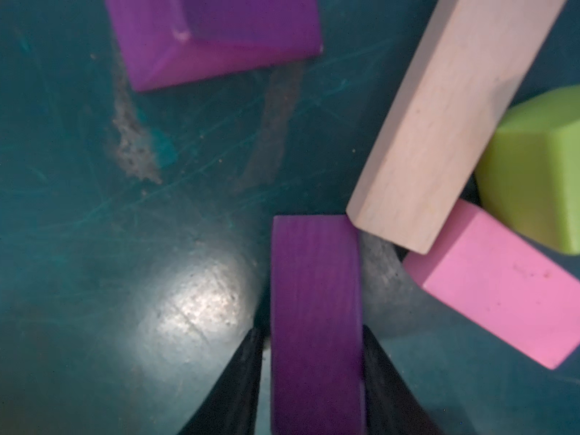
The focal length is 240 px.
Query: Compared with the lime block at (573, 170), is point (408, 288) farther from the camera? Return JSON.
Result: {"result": true}
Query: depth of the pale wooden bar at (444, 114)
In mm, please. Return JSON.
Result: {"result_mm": 60}
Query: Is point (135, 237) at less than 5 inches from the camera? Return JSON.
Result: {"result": true}
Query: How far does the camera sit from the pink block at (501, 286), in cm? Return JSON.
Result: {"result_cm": 7.4}
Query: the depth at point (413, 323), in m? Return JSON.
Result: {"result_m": 0.096}
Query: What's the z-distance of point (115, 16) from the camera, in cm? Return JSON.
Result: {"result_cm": 6.6}
